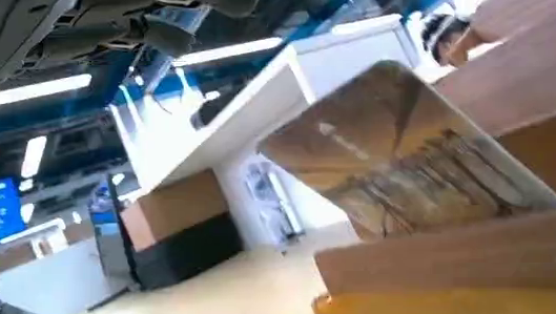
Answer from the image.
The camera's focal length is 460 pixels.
Operator: distance camera the spot at pixel 211,253
(a) 57 centimetres (b) 30 centimetres (c) 107 centimetres
Robot: c
Operator: The spot at pixel 184,230 — depth?
(a) 163 centimetres (b) 105 centimetres
Robot: b
Operator: What depth would a depth sensor at the camera report for the spot at pixel 228,214?
(a) 112 centimetres (b) 220 centimetres
Robot: a
Operator: how far the spot at pixel 184,230 from the spot at pixel 228,214
(a) 3 centimetres (b) 6 centimetres (c) 24 centimetres (d) 12 centimetres
Robot: d
Operator: Depth reading at the spot at pixel 161,174?
(a) 100 centimetres (b) 52 centimetres (c) 194 centimetres (d) 27 centimetres
Robot: a
Operator: Between the spot at pixel 211,253 and the spot at pixel 161,174, how far is it?
(a) 49 centimetres (b) 23 centimetres
Robot: b
